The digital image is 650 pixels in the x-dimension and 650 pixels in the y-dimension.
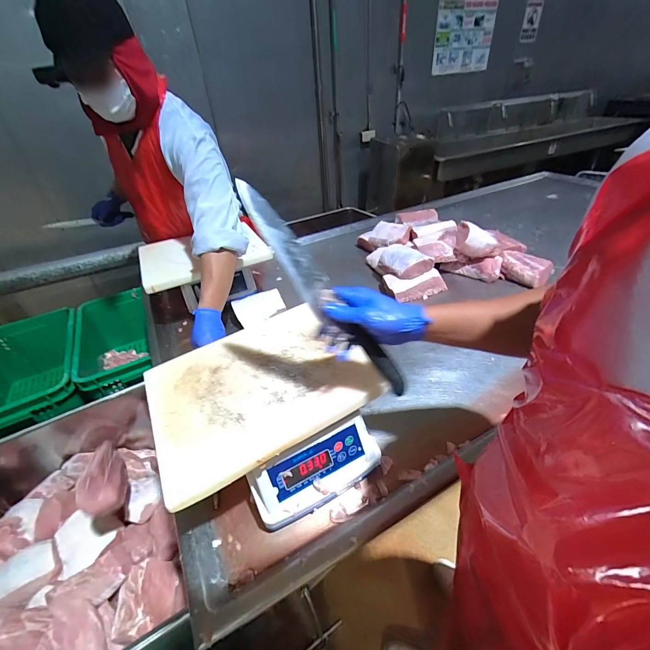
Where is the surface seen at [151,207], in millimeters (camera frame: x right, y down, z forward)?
(-596, -402, 1105)

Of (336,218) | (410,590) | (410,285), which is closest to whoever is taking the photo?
(410,285)

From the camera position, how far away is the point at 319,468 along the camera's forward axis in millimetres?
544

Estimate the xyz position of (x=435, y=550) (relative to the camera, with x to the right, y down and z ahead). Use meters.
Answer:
(0.417, 0.850, 1.216)

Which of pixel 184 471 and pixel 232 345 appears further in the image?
pixel 232 345

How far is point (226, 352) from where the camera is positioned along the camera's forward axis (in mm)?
655

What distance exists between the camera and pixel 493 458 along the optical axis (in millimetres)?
312

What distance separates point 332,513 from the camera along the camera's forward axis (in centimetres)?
55.7

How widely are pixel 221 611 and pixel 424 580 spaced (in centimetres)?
102.1

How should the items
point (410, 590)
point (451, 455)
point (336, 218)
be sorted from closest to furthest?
point (451, 455) → point (410, 590) → point (336, 218)

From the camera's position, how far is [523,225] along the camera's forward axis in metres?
1.502

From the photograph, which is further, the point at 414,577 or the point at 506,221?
the point at 506,221

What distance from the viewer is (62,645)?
623 millimetres

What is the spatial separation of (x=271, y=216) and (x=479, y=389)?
61.1 cm

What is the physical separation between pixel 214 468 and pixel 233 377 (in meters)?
0.176

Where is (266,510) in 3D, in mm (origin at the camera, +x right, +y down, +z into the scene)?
(-94, 297, 517)

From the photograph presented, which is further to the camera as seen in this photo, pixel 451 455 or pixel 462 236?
pixel 462 236

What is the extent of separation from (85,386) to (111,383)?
70 mm

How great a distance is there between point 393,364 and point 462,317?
0.384 ft

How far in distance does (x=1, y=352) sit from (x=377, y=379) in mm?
1650

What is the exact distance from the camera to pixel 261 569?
50.8 centimetres

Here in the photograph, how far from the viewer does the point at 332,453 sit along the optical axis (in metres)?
0.551

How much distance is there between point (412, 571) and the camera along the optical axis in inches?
46.61
